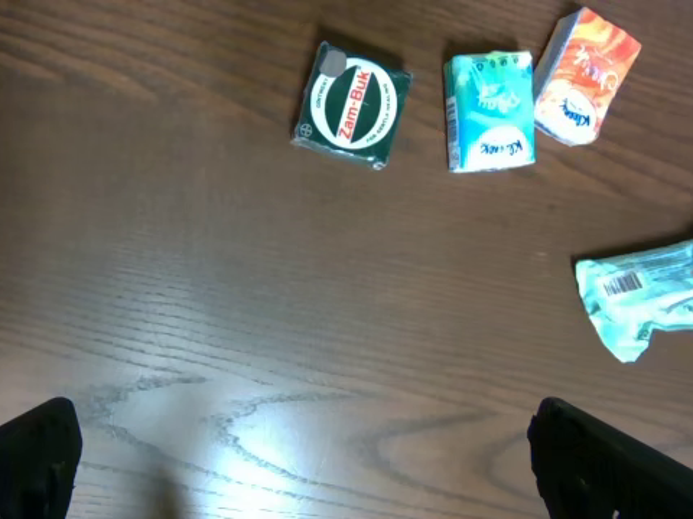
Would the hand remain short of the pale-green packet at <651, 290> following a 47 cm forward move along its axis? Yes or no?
no
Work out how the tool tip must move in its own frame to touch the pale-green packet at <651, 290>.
Move the gripper 26.5 cm right, 10.2 cm down and 23.5 cm forward.
